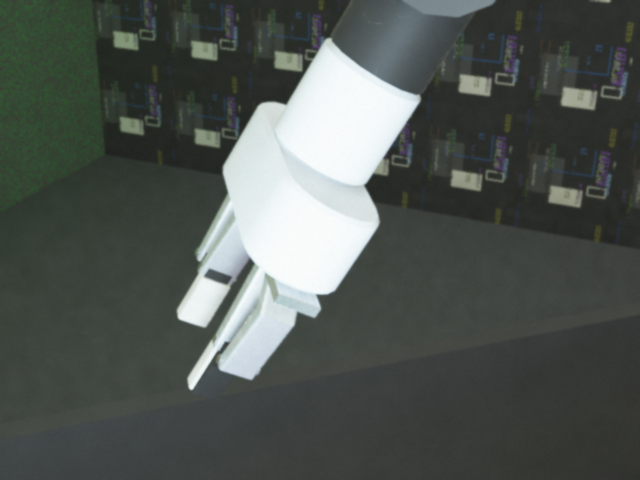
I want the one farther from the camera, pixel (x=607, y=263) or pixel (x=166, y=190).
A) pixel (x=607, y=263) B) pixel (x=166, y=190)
B)
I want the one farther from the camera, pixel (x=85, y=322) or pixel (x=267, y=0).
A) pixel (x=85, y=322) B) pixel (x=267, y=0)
B)
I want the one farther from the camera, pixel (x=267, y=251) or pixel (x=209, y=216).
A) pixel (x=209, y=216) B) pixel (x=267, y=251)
A)
